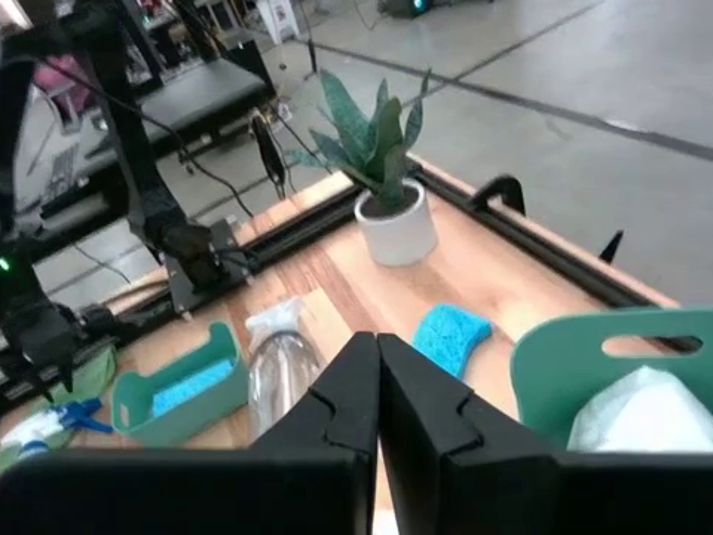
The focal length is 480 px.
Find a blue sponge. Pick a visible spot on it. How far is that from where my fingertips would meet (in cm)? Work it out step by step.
Where the fingertips would meet: at (378, 352), depth ≈ 10.9 cm
Blue sponge: at (452, 329), depth ≈ 51.0 cm
Ahead = object depth − fingertip depth = 51.0 − 10.9 = 40.1 cm
Right of the fingertips ≈ 11.7 cm
Down from the fingertips ≈ 4.4 cm
Distance = √(ahead² + right² + down²) = √(40.1² + 11.7² + 4.4²) = 42.0 cm
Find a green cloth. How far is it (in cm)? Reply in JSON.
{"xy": [95, 373], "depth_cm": 68.0}
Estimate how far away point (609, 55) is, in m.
2.847
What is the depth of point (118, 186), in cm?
107.8
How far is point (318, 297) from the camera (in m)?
0.656
